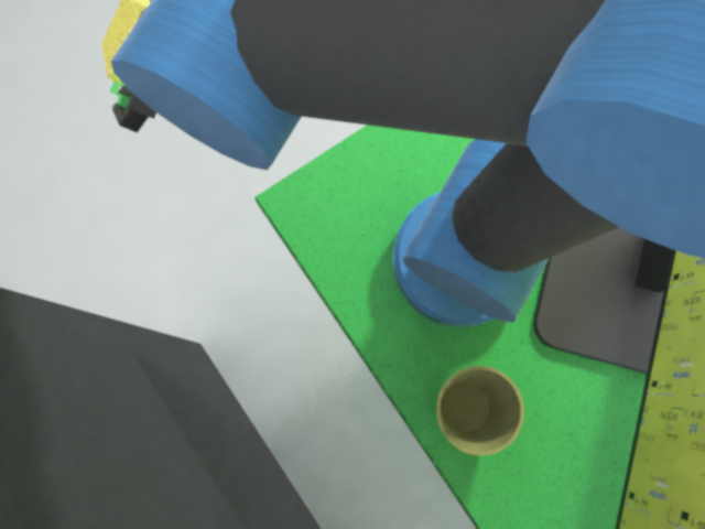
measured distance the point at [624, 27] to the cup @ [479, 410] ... 0.559 metres.
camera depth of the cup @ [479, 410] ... 0.754 metres.
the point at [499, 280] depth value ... 0.569 metres.
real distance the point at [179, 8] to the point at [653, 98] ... 0.257 metres.
